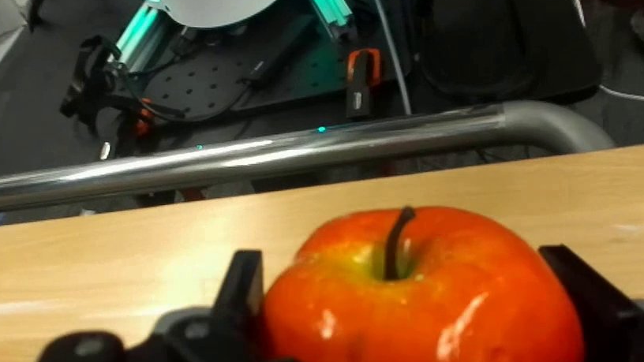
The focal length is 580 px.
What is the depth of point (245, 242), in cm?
31.6
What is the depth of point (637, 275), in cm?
24.6
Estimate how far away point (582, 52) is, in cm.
50.2
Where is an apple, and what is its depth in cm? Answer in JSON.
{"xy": [432, 319], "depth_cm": 12.2}
